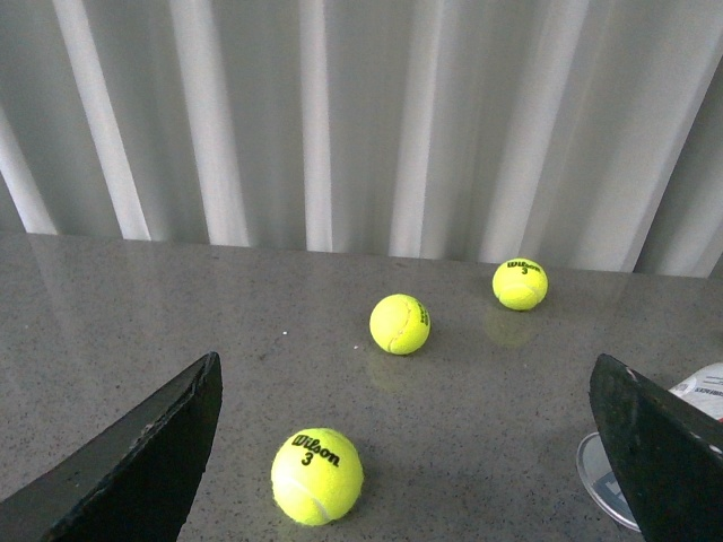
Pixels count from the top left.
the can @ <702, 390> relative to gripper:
right: 10.0 inches, down: 7.0 inches, forward: 7.0 inches
